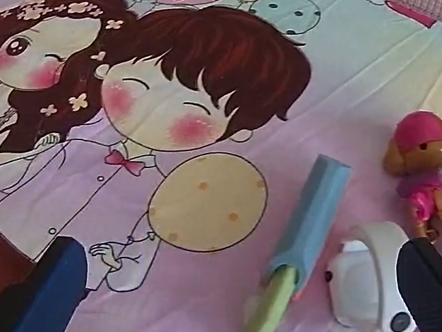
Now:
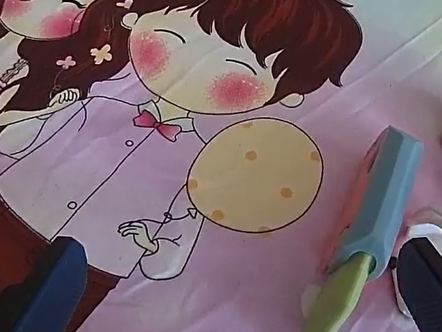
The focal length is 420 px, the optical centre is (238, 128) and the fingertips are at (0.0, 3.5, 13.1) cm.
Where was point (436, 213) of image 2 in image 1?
[360, 230]
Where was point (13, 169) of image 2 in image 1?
[4, 201]
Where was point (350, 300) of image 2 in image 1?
[275, 309]
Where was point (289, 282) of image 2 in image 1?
[233, 293]
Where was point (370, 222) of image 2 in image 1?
[292, 239]
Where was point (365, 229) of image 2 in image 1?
[287, 246]
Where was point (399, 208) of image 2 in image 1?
[320, 226]
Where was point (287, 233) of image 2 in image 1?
[233, 251]
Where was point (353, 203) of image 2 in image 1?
[285, 223]
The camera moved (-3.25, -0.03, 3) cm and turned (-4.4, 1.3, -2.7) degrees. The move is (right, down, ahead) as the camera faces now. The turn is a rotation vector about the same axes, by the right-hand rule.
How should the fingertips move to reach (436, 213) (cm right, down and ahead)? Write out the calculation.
Match in image 1: (360, 230)
Lens distortion: too large to triangulate
Depth by eye ≈ 16.1 cm
Right of the camera ≈ 8.3 cm
Down from the camera ≈ 3.6 cm
Offset = (right, down, depth) − fingertips = (8.3, 3.6, 16.1) − (0.0, 3.5, 13.1) = (8.3, 0.1, 3.0) cm
Is that point where the fingertips would close? no
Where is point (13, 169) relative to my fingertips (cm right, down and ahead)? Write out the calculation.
Match in image 1: (4, 201)
Lens distortion: too large to triangulate
Depth by eye ≈ 18.5 cm
Right of the camera ≈ -11.1 cm
Down from the camera ≈ 2.0 cm
Offset = (right, down, depth) − fingertips = (-11.1, 2.0, 18.5) − (0.0, 3.5, 13.1) = (-11.1, -1.5, 5.4) cm
Is that point where the fingertips would close? no
